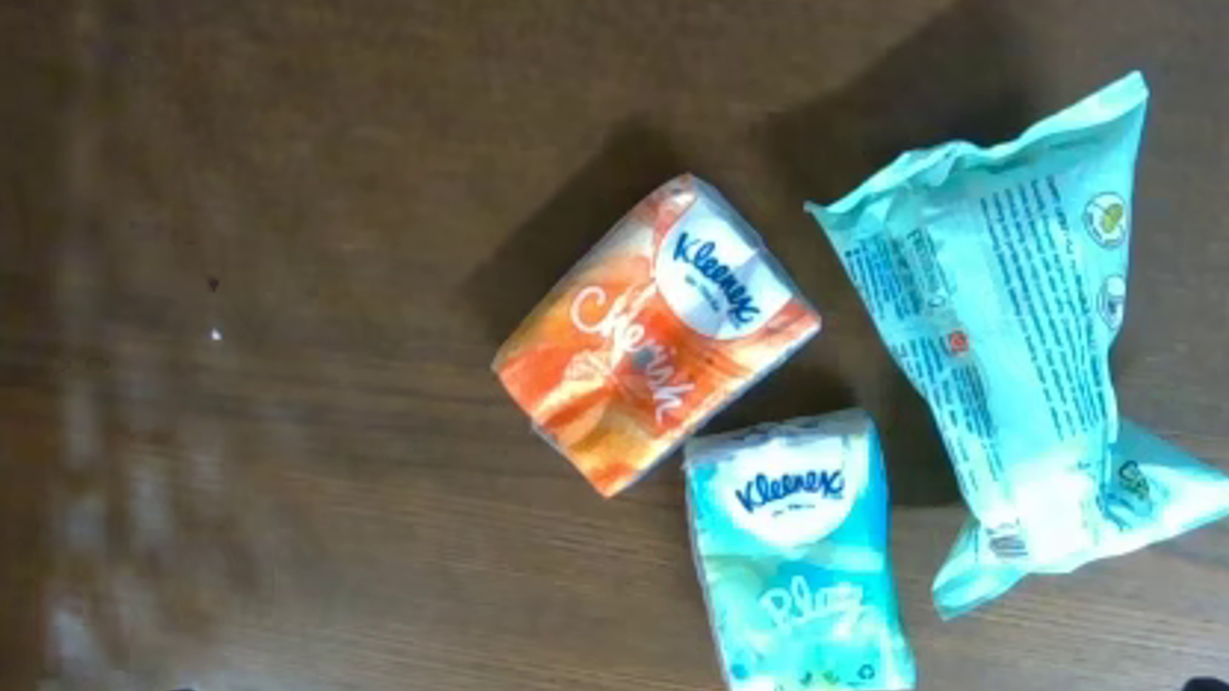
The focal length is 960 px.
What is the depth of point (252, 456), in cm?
29.3
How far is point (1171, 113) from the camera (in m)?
0.255
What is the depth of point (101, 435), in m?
0.296
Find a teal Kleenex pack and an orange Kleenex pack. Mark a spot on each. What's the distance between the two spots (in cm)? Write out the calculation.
Teal Kleenex pack: at (787, 482), depth: about 25.1 cm
Orange Kleenex pack: at (675, 314), depth: about 25.1 cm
Gap across the image: about 5.3 cm
Depth gap = 25.1 - 25.1 = 0.0 cm
Total distance = sqrt(gap across the image^2 + depth gap^2) = sqrt(5.3^2 + 0.0^2) = 5.3 cm
